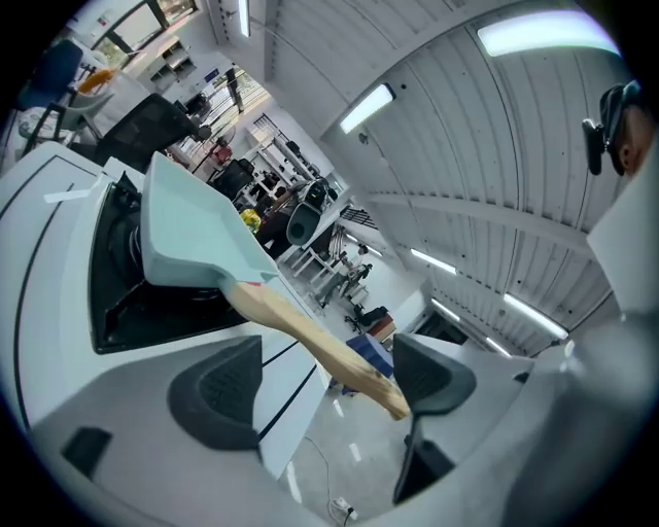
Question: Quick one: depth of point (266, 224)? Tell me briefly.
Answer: Estimated at 1.56 m.

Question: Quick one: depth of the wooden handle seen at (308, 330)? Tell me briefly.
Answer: Estimated at 0.10 m.

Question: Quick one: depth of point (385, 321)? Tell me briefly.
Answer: Estimated at 4.29 m.

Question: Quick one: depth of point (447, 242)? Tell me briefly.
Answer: Estimated at 2.69 m.

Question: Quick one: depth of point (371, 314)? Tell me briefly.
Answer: Estimated at 4.08 m.

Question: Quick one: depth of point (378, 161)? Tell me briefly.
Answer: Estimated at 2.54 m.

